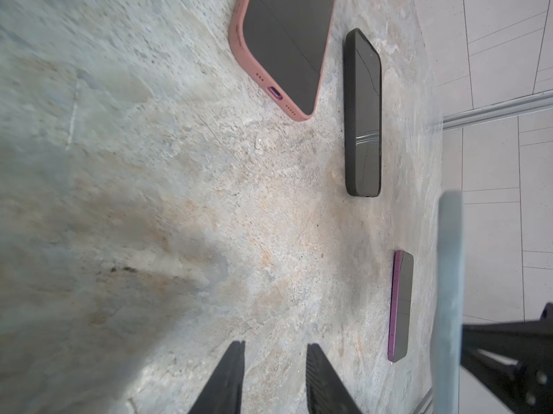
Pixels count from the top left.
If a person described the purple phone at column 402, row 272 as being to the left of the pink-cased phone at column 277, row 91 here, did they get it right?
no

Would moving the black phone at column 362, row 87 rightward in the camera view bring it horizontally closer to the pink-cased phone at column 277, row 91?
no

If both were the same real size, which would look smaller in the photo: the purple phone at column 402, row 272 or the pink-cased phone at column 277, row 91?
the purple phone

